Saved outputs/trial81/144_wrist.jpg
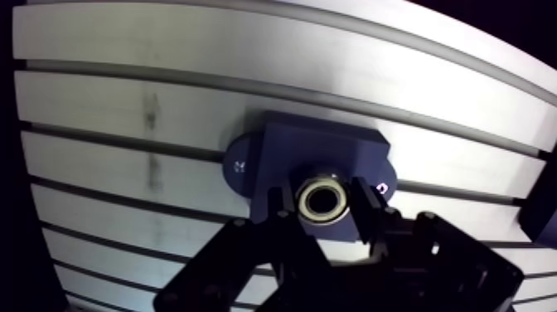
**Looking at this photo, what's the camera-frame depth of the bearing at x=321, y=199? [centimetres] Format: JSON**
{"estimate_cm": 17.9}

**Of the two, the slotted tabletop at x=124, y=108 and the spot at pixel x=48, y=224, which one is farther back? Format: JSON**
{"estimate": "spot at pixel x=48, y=224"}

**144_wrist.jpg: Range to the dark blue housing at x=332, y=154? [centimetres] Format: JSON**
{"estimate_cm": 18.1}

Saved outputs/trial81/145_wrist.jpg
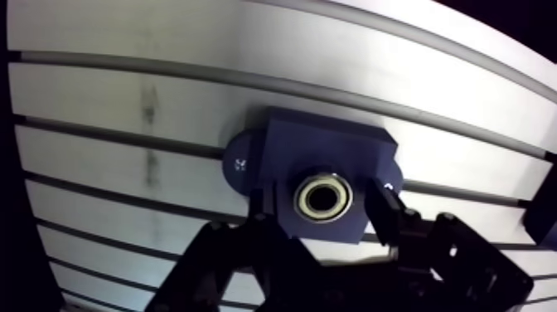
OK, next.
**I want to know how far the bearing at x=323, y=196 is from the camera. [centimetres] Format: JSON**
{"estimate_cm": 17.7}

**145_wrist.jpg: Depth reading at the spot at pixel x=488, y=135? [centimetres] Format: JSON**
{"estimate_cm": 19.7}

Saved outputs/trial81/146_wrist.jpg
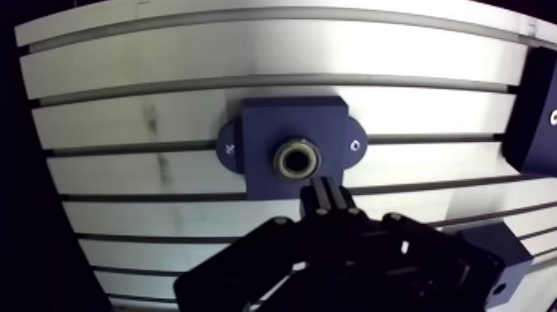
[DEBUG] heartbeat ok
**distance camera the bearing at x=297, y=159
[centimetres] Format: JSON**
{"estimate_cm": 22.7}

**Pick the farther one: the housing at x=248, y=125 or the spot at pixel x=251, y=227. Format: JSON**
{"estimate": "spot at pixel x=251, y=227"}

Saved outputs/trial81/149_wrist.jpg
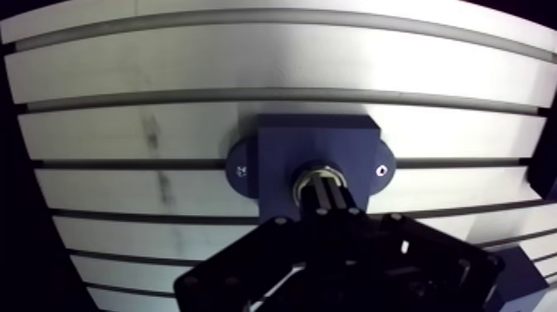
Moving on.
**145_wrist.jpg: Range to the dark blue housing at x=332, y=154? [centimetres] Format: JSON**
{"estimate_cm": 17.2}

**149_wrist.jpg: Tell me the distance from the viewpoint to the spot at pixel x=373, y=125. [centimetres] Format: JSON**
{"estimate_cm": 19.3}

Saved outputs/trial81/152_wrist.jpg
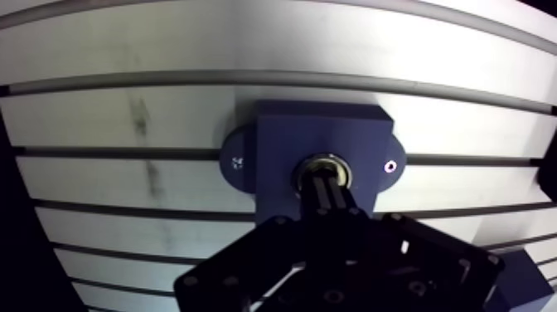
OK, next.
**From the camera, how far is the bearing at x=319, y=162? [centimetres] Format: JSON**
{"estimate_cm": 17.1}

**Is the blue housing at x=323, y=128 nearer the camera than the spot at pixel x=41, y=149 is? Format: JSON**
{"estimate": true}

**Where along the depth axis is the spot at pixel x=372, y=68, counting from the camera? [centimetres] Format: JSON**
{"estimate_cm": 17.2}

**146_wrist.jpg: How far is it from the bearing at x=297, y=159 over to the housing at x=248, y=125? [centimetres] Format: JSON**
{"estimate_cm": 4.3}

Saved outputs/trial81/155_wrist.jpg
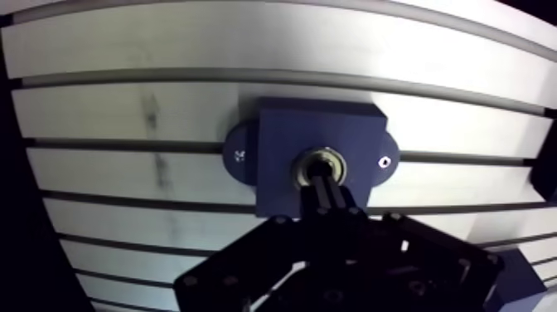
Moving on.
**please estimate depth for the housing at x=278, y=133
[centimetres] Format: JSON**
{"estimate_cm": 17.9}

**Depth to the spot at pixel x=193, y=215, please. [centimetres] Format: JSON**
{"estimate_cm": 23.8}

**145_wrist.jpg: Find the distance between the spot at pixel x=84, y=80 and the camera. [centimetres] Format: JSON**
{"estimate_cm": 17.8}

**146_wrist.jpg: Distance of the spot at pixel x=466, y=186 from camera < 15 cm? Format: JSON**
{"estimate": false}

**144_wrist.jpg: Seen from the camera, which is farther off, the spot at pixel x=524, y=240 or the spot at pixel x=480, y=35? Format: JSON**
{"estimate": "spot at pixel x=524, y=240"}

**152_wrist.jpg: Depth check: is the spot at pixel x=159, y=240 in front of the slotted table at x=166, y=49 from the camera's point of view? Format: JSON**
{"estimate": false}

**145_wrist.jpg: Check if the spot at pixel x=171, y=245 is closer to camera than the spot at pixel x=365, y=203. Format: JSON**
{"estimate": false}

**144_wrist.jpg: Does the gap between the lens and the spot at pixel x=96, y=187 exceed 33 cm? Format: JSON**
{"estimate": false}

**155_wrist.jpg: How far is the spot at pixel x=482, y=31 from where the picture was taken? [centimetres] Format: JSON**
{"estimate_cm": 17.3}

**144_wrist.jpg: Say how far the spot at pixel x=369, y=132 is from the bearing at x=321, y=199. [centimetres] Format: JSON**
{"estimate_cm": 5.2}

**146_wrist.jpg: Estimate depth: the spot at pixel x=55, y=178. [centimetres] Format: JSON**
{"estimate_cm": 26.2}

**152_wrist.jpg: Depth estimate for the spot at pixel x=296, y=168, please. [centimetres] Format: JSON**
{"estimate_cm": 17.5}

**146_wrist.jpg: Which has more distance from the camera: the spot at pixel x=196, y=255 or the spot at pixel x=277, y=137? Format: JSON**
{"estimate": "spot at pixel x=196, y=255"}

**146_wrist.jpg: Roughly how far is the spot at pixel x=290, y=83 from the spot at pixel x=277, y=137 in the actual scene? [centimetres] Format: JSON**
{"estimate_cm": 4.5}

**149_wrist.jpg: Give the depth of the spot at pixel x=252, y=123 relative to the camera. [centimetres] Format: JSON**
{"estimate_cm": 20.7}

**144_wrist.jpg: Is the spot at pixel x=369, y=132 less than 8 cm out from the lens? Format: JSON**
{"estimate": false}

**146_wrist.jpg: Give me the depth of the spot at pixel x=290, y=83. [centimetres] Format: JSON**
{"estimate_cm": 23.5}

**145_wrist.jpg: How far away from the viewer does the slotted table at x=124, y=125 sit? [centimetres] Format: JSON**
{"estimate_cm": 19.1}

